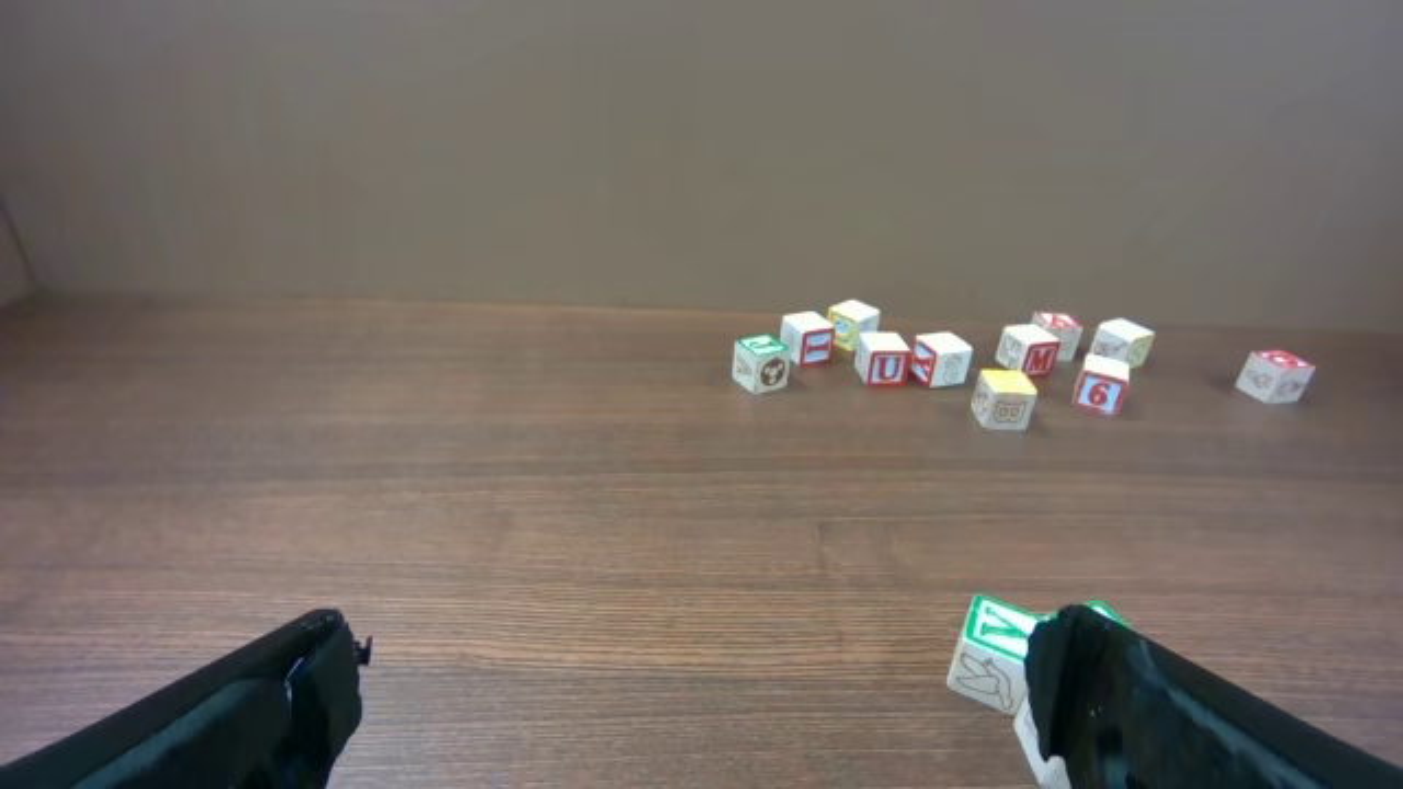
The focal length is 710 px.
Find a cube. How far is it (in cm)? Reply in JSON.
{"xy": [1274, 380], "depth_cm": 52.3}
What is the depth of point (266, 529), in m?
0.364
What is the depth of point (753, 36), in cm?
52.3
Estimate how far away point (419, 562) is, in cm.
34.9
